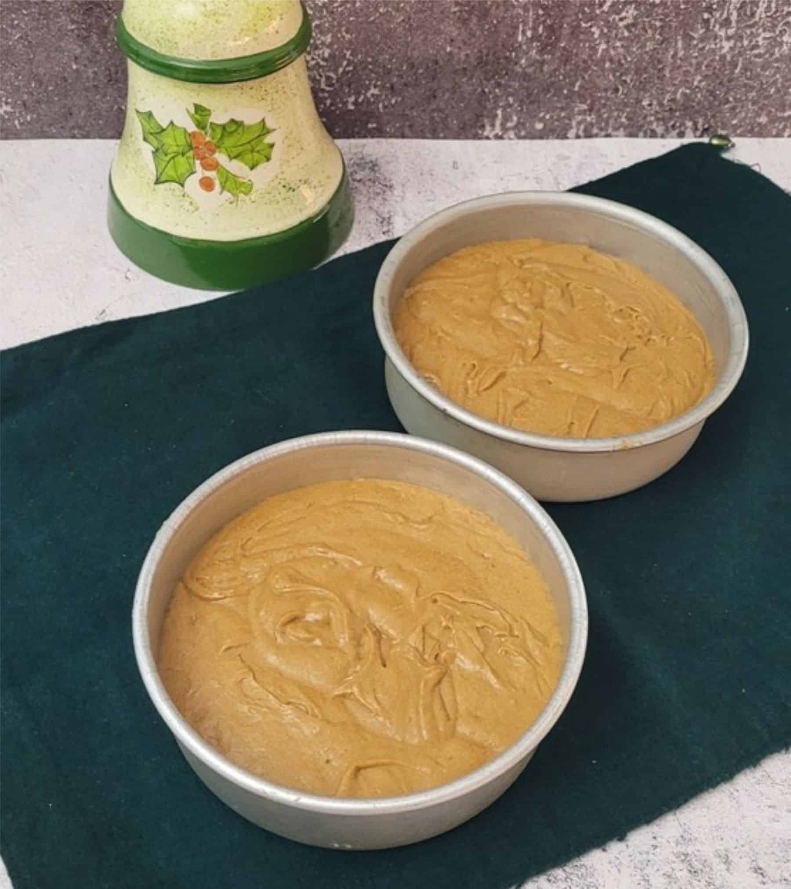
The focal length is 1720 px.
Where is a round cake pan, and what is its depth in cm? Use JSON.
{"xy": [310, 471], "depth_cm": 86.7}
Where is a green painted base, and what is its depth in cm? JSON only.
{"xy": [233, 253], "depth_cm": 97.7}
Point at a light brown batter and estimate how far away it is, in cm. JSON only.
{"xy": [361, 639], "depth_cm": 80.7}
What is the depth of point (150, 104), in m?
0.945
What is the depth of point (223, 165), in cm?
95.2
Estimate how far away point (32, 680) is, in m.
0.840
